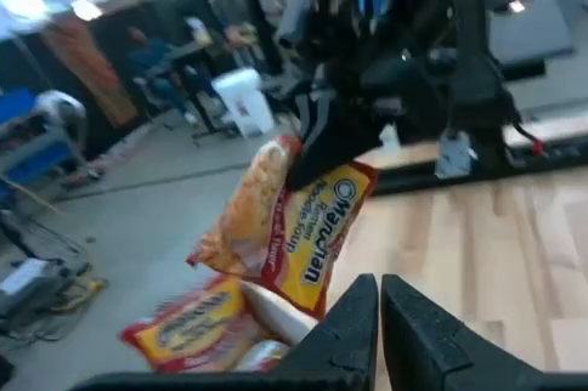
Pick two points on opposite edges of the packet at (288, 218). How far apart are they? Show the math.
Physical size ~ 9.3 cm
Endpoints: (233, 195), (343, 242)
Size in pixels = sqrt((343 - 233)**2 + (242 - 195)**2) = 120 px
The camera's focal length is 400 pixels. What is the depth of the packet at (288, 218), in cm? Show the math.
Depth = focal length * physical size / size in pixels = 400 * 9.3 / 120 = 31.0 cm
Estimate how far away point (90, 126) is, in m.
4.890
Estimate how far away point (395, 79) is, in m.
0.242
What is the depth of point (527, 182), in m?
0.593
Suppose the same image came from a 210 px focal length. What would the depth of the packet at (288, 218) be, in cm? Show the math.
Depth = focal length * physical size / size in pixels = 210 * 9.3 / 120 = 16.3 cm
